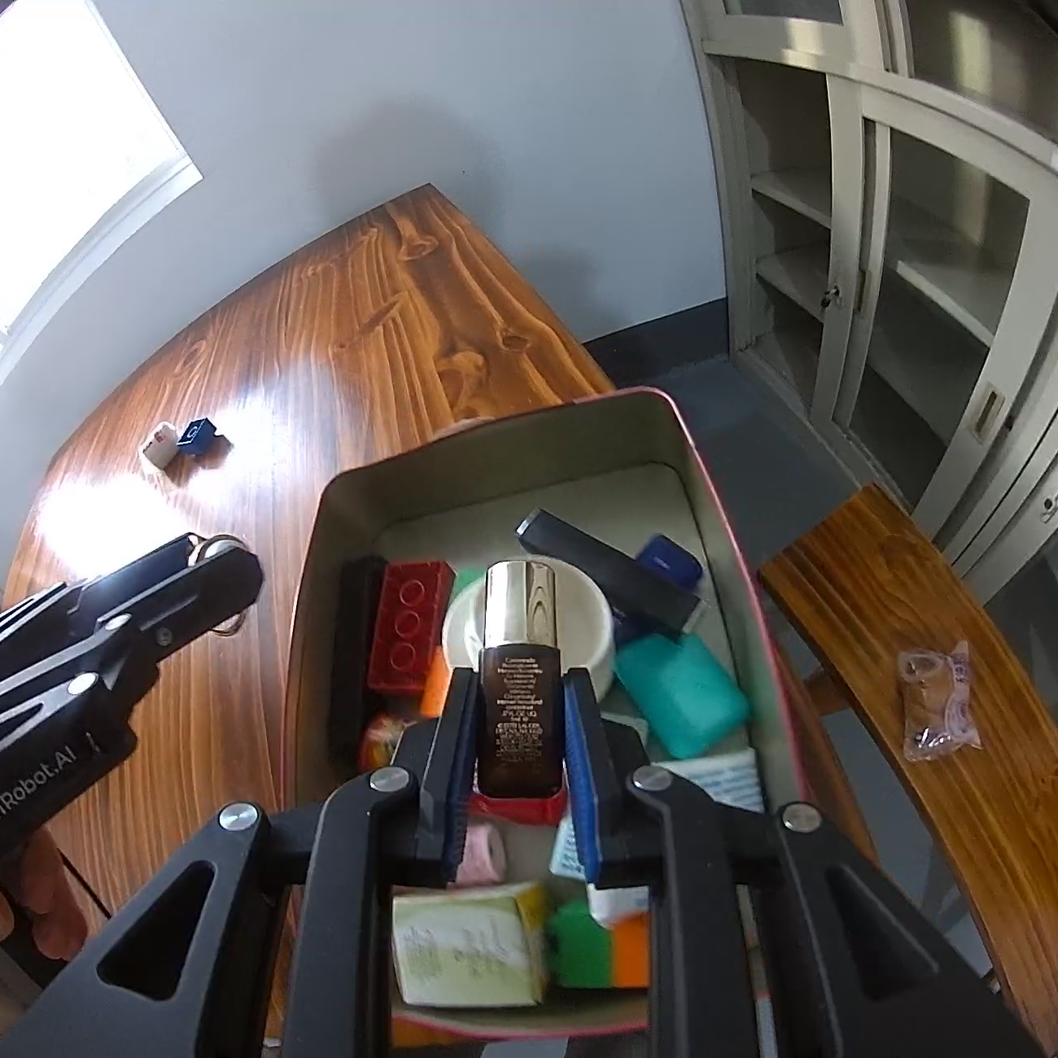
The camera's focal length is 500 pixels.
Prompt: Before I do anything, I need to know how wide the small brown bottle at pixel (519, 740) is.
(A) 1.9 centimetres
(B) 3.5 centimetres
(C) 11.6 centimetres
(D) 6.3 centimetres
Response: A

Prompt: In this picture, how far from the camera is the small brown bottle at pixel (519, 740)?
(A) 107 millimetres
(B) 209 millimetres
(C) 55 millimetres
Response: A

